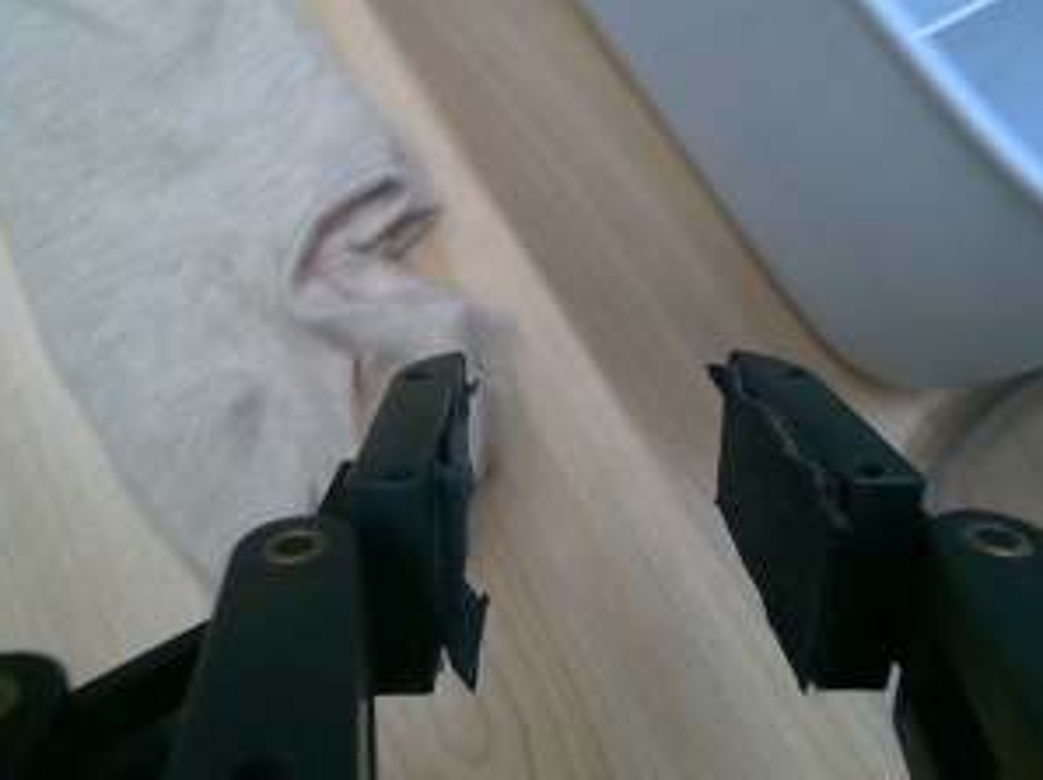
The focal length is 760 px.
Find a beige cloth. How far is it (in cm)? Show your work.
Location: (204, 187)
Endpoints: (33, 306), (378, 119)
Size in the image = √((378 - 33)² + (306 - 119)²) = 392 px
True size ≈ 8.8 cm
Depth = focal length × true size / size in the image = 760 × 8.8 / 392 = 17.1 cm
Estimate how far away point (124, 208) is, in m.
0.174
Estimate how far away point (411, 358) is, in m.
0.167
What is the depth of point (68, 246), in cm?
17.1
